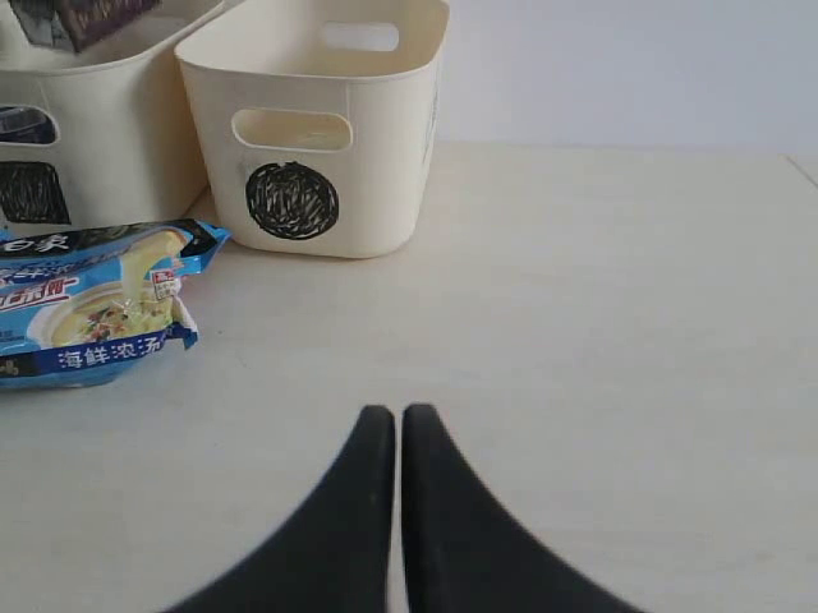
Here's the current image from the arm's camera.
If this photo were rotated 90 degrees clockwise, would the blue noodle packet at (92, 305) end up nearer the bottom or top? top
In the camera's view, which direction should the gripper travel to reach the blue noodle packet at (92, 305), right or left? left
